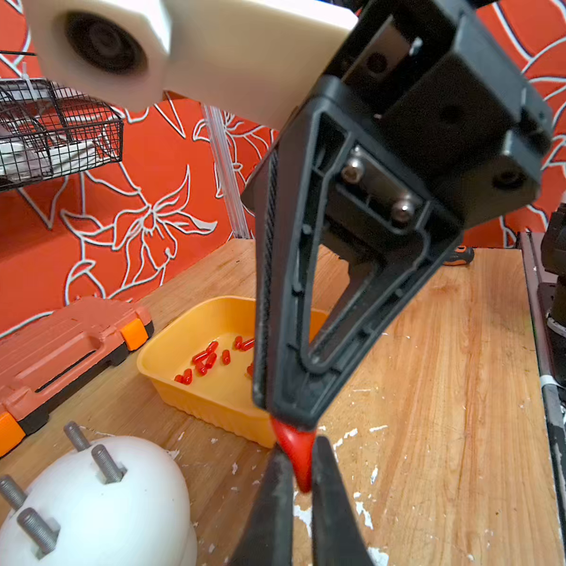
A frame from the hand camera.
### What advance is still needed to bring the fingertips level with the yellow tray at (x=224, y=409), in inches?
about 6.3 in

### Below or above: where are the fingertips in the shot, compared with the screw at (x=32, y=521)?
above

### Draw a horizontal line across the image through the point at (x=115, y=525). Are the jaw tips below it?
no

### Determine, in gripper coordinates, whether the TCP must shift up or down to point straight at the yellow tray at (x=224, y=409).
down

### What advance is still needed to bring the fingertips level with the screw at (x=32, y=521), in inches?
about 1.3 in

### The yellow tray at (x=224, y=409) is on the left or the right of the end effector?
left

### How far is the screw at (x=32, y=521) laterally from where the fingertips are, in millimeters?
145 mm left

